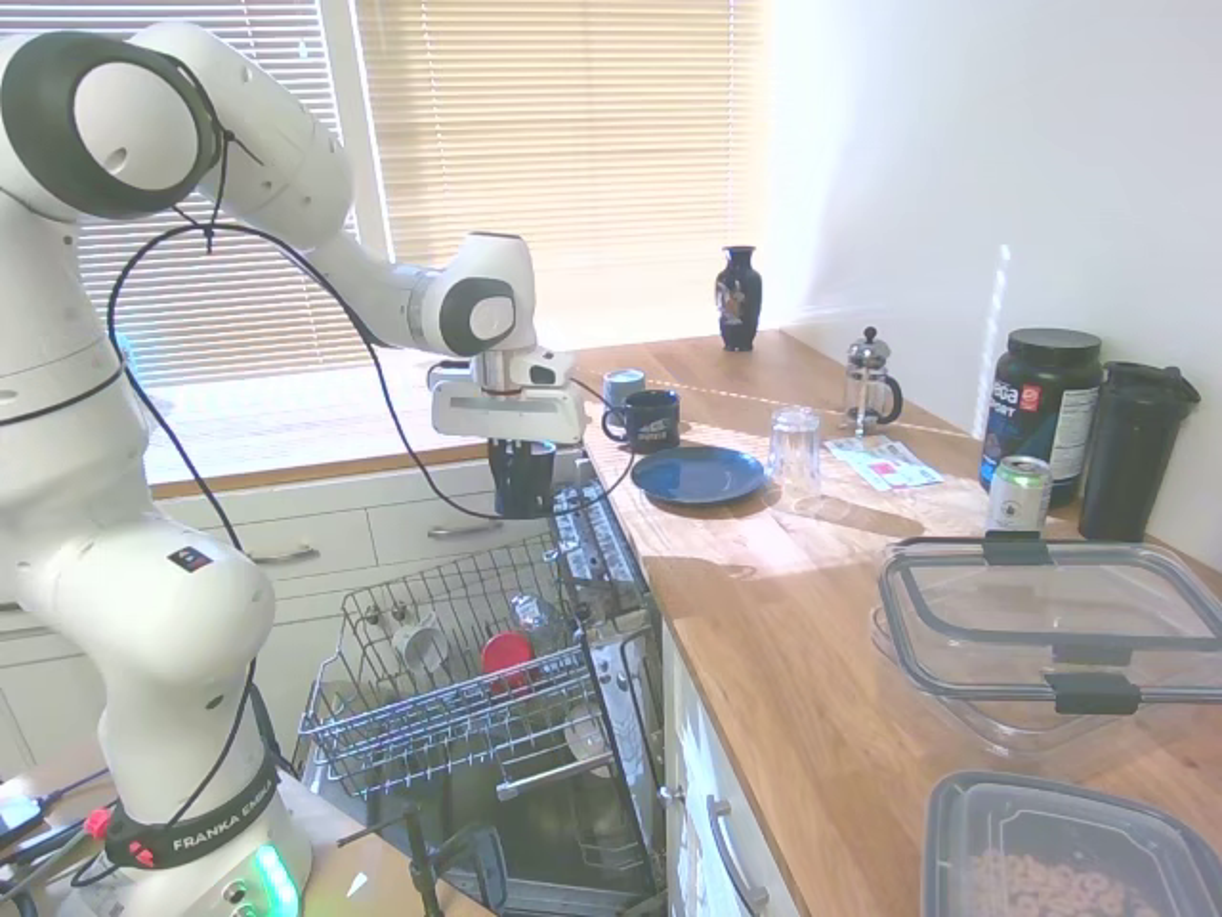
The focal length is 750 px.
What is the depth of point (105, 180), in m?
0.440
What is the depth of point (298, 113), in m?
0.589
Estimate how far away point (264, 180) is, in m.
0.582
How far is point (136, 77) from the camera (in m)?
0.438
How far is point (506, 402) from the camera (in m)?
0.941
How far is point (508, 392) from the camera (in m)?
0.922
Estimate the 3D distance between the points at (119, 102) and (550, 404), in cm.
55.7
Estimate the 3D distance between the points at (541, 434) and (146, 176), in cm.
54.6
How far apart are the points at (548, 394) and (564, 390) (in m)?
0.019
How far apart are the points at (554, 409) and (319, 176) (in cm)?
39.7
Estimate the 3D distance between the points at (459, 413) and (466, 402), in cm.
1.9
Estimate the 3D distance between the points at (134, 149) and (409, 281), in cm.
37.8
